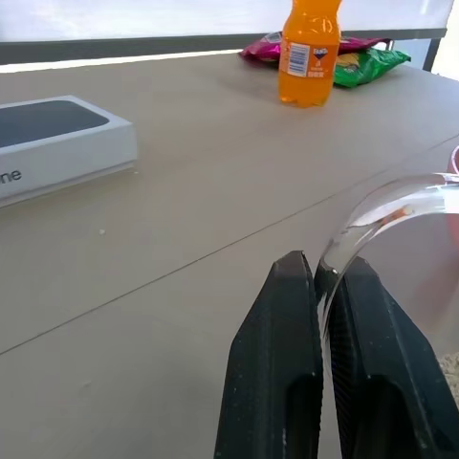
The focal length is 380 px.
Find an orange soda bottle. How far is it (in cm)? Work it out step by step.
Location: (311, 32)
Opposite edges: (281, 49), (337, 55)
Size in the image = √((337 - 281)² + (55 - 49)²) = 56 px
True size ≈ 6.0 cm
Distance = focal length · true size / size in the image = 380 · 6.0 / 56 = 40.7 cm
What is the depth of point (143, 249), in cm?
20.4
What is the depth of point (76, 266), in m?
0.19
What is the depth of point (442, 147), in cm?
37.7
